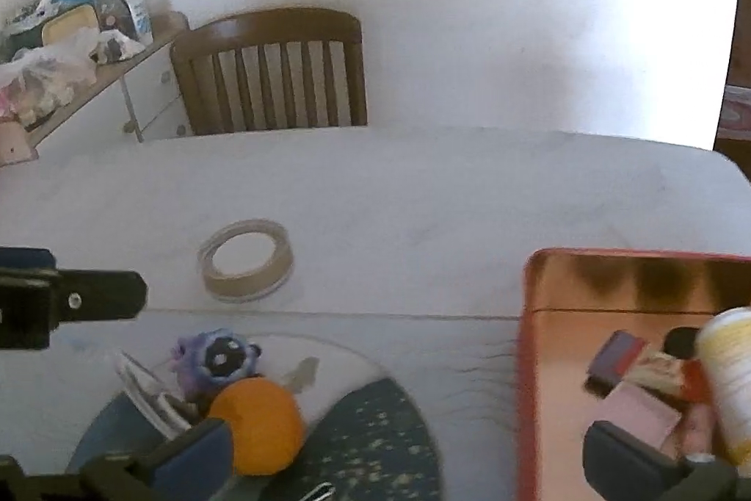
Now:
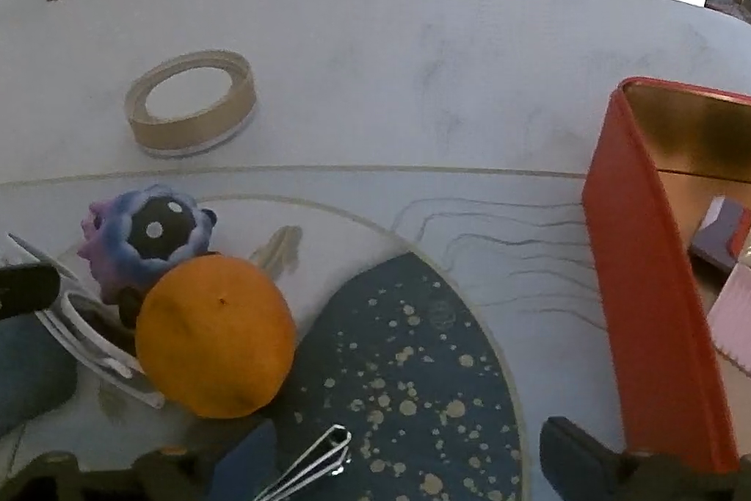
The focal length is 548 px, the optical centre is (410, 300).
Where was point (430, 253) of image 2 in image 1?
[402, 378]
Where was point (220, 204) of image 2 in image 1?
[264, 339]
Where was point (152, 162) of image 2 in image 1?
[217, 303]
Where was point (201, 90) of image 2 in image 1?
[253, 252]
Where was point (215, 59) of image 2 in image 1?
[263, 227]
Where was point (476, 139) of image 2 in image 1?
[447, 292]
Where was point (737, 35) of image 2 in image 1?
[698, 169]
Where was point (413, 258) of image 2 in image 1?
[390, 381]
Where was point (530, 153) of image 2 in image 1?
[486, 302]
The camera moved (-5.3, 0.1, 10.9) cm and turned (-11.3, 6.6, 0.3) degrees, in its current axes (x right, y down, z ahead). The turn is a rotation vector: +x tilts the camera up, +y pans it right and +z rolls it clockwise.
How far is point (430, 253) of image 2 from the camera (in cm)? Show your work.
Match in image 1: (402, 378)
Lens distortion: small
Without the rotation = (402, 378) rotated by (11.3, -6.6, -0.3) degrees = (339, 270)
Disparity in x = 339 − 430 = -91 px
Pixels from centre = 339 − 410 = -71 px
Depth = (focal length × move right − pixels from centre × move ahead) / disparity = (548 × (-5.3) − (-71) × 10.9) / (-91) = (-2904.4 − (-773.9)) / (-91) = -2130.5 / (-91) = 23.4 cm
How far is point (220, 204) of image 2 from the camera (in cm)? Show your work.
Match in image 1: (264, 339)
Lens distortion: too large to triangulate
Depth by eye ≈ 24.7 cm
